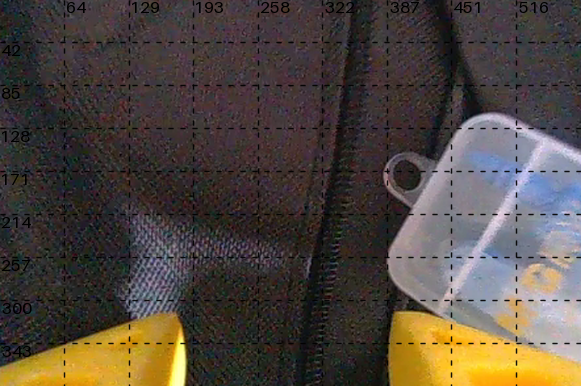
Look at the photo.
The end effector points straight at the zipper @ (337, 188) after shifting 0.4 inches to the right and 0.6 inches up.
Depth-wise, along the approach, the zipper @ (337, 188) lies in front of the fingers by 1.1 inches.
